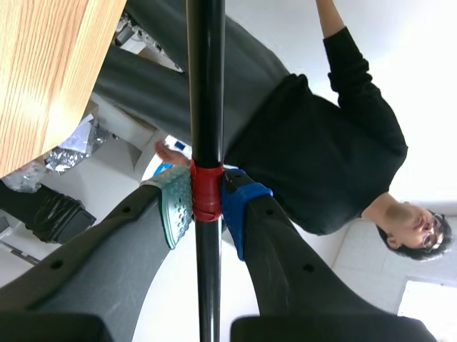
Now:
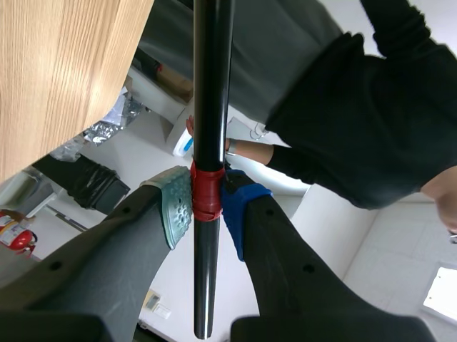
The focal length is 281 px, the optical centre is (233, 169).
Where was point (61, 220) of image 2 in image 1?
[17, 257]
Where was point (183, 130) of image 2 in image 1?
[152, 157]
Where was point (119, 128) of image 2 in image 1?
[84, 156]
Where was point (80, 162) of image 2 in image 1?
[41, 193]
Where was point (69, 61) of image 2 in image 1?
[25, 81]
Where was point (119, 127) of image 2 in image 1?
[84, 154]
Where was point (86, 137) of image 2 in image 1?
[48, 166]
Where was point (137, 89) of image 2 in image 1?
[103, 116]
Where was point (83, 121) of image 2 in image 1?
[42, 144]
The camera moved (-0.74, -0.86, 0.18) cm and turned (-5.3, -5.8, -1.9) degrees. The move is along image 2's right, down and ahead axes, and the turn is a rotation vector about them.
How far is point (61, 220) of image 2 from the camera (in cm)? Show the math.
Match in image 1: (17, 257)
Lens distortion: small
Without the rotation = (17, 257) rotated by (5.3, 5.8, 1.9) degrees = (61, 218)
Shift in y = 218 − 220 = -2 px, too small to triangulate
Estimated depth ≈ 199.5 cm
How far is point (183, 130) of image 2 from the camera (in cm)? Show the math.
Match in image 1: (152, 157)
Lens distortion: small
Without the rotation = (152, 157) rotated by (5.3, 5.8, 1.9) degrees = (182, 129)
Shift in x = 182 − 183 = -1 px, too small to triangulate
Estimated depth ≈ 193.1 cm
